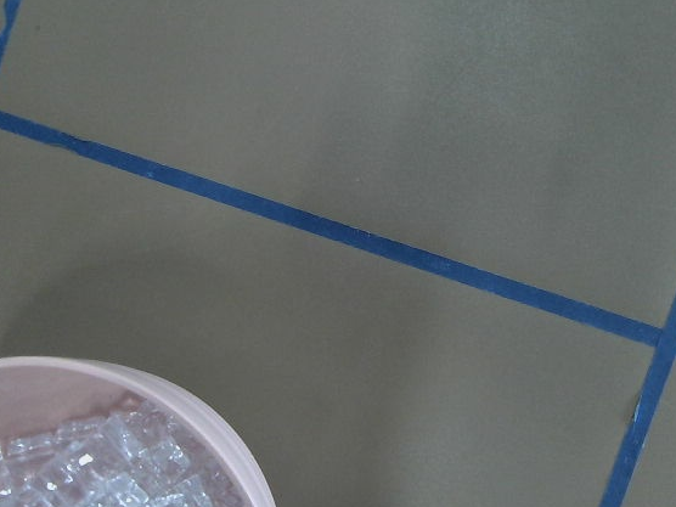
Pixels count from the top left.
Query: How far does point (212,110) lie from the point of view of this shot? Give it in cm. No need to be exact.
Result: 32 cm from the camera.
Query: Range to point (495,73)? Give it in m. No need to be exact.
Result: It's about 0.30 m away.
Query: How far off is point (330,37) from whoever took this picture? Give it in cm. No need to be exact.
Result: 31 cm from the camera.
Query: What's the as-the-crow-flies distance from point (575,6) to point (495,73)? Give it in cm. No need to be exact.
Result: Somewhere around 5 cm.
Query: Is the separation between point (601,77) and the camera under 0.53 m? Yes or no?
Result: yes
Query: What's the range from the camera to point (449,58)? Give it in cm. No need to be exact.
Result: It's about 30 cm away.
